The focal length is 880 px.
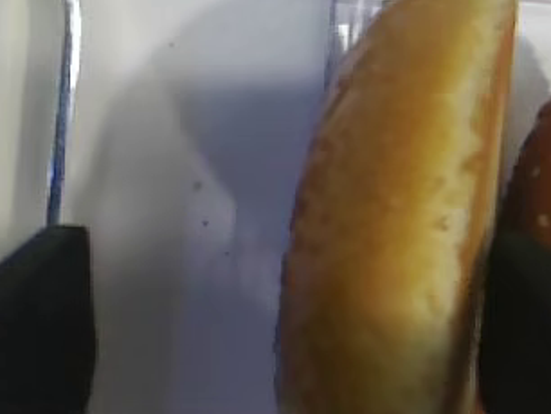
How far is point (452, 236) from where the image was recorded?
0.330ft

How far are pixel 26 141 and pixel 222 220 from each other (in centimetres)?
4.6

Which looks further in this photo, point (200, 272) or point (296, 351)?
point (200, 272)

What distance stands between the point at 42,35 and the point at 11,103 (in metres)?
0.016

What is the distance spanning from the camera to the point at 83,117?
194mm

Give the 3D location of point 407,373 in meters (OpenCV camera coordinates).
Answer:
(0.015, 0.018, 0.101)

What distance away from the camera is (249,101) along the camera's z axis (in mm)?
193

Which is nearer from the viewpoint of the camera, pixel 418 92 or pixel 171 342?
pixel 418 92

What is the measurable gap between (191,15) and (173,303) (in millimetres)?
64

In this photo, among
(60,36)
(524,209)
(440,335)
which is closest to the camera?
(440,335)

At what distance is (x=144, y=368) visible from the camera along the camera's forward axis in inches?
7.94

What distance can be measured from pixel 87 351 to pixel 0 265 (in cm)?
2.1

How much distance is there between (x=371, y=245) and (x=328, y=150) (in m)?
0.017

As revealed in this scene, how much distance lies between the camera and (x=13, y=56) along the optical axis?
0.192 m

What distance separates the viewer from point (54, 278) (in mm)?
106

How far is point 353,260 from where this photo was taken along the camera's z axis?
0.342 ft

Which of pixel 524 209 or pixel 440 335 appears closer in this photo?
pixel 440 335

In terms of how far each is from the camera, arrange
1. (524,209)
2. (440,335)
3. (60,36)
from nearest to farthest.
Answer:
1. (440,335)
2. (524,209)
3. (60,36)

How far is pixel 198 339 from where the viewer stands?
7.90 inches

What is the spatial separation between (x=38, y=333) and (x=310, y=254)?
0.033m

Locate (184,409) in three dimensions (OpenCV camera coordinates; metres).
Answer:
(-0.020, 0.044, 0.203)

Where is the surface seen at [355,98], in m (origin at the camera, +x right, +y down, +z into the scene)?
(0.010, -0.014, 0.114)

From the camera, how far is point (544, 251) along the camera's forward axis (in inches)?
4.42
